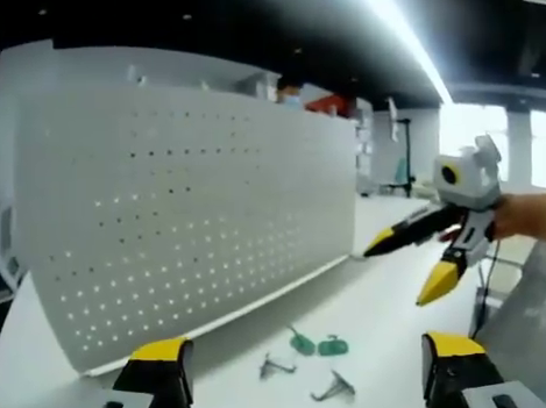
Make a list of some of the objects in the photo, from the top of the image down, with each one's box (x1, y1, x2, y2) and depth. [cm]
1. white pegboard: [16, 86, 355, 371]; 26.8 cm
2. green plastic object: [289, 327, 315, 357]; 33.1 cm
3. green plastic object: [318, 335, 349, 357]; 32.3 cm
4. metal hook: [260, 352, 297, 379]; 29.7 cm
5. metal hook: [311, 370, 355, 402]; 25.8 cm

